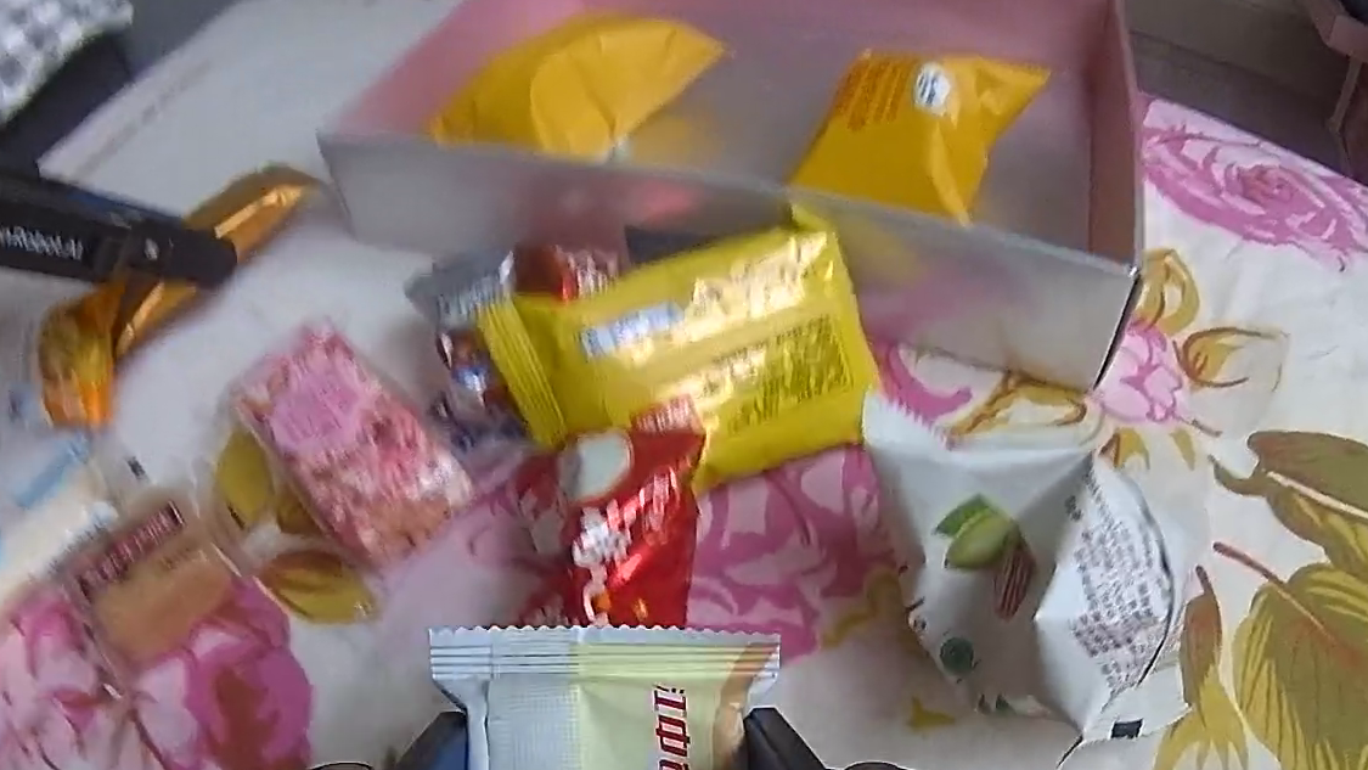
<question>Listing the yellow packet at <691, 354> and the gold bar by position from left to right, someone accidentally reversed the order. Which ended up first, the yellow packet at <691, 354> or the gold bar?
a. the gold bar
b. the yellow packet</question>
<answer>b. the yellow packet</answer>
<question>If you traced a finger across the picture starting from its right side, would it hit the gold bar after the white nut packet at <1032, 574>?
a. yes
b. no</question>
<answer>a. yes</answer>
<question>Which direction, right or left, would the pink packet at <352, 451> need to go to end up on the other side of the red wrapper as seen by the camera?
a. left
b. right</question>
<answer>b. right</answer>
<question>Looking from the camera, where would a wedge on the pink packet at <352, 451> stop it from drifting sideways into the yellow packet at <691, 354>, right or left?
a. left
b. right</question>
<answer>b. right</answer>
<question>Which way, left or right, should you tell someone standing behind the camera and facing the same way to turn so the white nut packet at <1032, 574> is straight ahead?
a. right
b. left</question>
<answer>a. right</answer>
